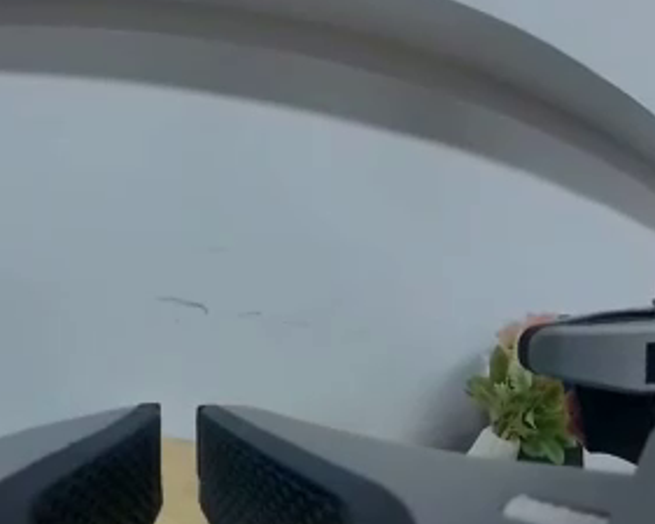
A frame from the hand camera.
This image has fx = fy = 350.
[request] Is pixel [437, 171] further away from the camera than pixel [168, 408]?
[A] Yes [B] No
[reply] [A]
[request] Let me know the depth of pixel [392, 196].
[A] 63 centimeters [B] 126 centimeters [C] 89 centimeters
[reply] [A]
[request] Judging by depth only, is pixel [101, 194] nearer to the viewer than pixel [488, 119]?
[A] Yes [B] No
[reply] [A]
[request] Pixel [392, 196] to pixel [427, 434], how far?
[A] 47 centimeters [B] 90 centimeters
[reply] [A]
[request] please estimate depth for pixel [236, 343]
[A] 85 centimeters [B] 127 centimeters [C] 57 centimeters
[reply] [C]
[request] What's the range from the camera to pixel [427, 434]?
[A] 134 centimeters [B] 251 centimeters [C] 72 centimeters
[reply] [C]
